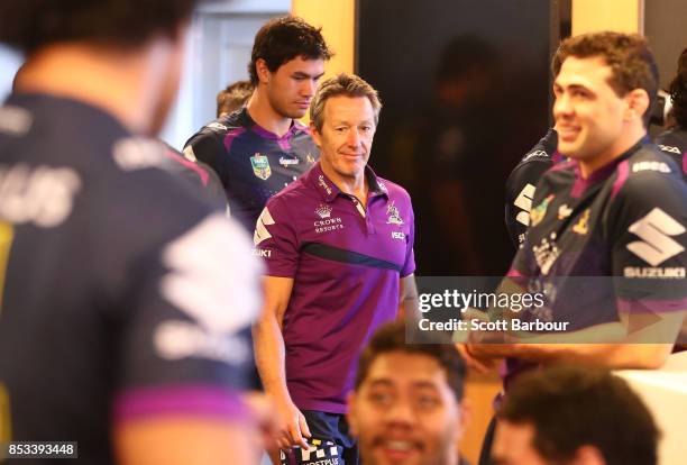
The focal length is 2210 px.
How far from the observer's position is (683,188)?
489 cm

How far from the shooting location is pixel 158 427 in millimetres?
1551

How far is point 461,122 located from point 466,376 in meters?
4.43

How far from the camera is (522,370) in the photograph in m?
5.15

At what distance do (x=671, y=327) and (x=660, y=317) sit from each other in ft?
0.26

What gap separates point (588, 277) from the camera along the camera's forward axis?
4.92 m

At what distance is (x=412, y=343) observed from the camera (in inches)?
199

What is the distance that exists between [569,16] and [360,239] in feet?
8.26

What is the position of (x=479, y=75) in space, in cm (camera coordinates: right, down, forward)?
(59, -67, 953)

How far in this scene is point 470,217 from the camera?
9.52 meters

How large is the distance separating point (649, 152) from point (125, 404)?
3526mm

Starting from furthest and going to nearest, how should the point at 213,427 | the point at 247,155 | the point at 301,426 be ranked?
1. the point at 247,155
2. the point at 301,426
3. the point at 213,427

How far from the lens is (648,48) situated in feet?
17.1

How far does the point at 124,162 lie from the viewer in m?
1.69

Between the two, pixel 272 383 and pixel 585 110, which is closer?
pixel 585 110

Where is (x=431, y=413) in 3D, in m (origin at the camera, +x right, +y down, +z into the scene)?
(0.19, 0.39, 4.73)

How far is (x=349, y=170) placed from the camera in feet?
24.2

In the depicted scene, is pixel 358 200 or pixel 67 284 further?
pixel 358 200

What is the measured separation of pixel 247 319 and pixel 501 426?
2.33 meters

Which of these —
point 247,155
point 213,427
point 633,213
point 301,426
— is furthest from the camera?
point 247,155

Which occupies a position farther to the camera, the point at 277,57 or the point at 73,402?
the point at 277,57

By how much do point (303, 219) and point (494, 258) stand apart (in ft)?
7.50

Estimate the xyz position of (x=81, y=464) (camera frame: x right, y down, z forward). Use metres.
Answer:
(-0.20, 0.17, 1.67)
